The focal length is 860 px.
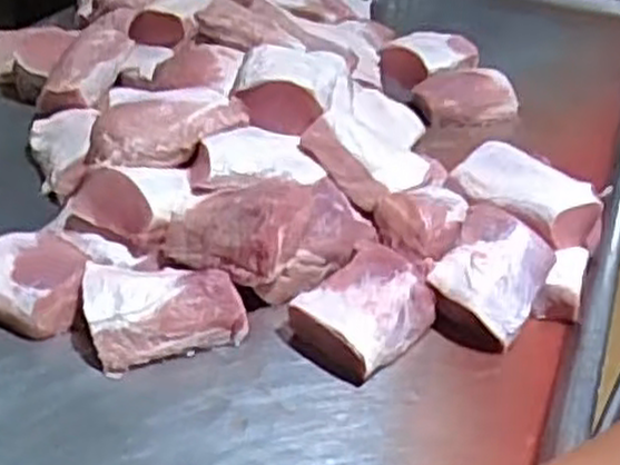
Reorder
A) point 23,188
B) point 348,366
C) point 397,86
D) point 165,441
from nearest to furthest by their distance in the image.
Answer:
point 165,441
point 348,366
point 23,188
point 397,86

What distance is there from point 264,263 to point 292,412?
183 millimetres

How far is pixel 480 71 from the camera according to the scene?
155.1 centimetres

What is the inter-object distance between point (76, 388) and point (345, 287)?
0.30 meters

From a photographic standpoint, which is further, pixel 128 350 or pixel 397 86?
pixel 397 86

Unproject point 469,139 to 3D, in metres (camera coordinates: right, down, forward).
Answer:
(0.275, -0.161, 1.479)

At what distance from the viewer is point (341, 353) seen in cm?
89.8

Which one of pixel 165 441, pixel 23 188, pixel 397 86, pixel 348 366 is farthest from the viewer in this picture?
pixel 397 86

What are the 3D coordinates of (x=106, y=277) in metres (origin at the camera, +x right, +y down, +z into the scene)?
(-0.220, 0.049, 0.935)

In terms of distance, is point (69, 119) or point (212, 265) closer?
point (212, 265)

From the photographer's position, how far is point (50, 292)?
3.072ft

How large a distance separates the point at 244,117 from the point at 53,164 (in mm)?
301

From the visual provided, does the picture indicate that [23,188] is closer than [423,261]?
No

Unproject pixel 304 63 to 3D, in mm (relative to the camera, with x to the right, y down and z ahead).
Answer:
(-7, -229, 1168)

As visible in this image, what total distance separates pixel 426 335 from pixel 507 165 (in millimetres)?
281

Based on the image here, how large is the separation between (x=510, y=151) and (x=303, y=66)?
0.30 metres

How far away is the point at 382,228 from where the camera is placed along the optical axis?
1.05 metres

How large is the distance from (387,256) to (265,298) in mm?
151

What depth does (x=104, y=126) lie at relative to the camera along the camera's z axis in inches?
42.31

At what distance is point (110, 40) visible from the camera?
137.9cm

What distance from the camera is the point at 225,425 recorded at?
843 mm

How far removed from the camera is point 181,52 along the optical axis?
4.258ft

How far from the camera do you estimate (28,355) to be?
927 mm
